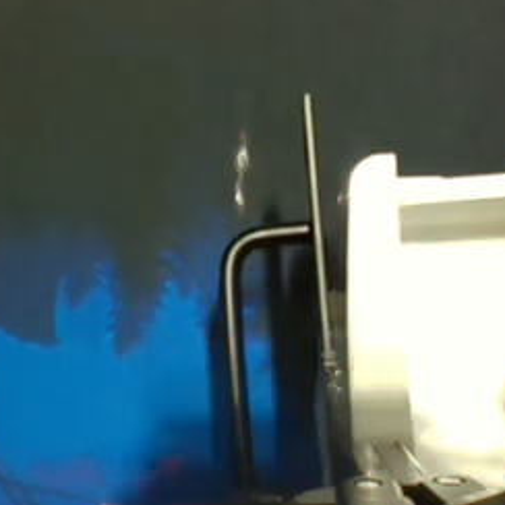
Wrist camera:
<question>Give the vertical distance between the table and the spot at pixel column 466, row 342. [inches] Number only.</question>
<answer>4.0</answer>
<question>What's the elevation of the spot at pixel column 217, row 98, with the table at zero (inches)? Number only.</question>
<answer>0.0</answer>
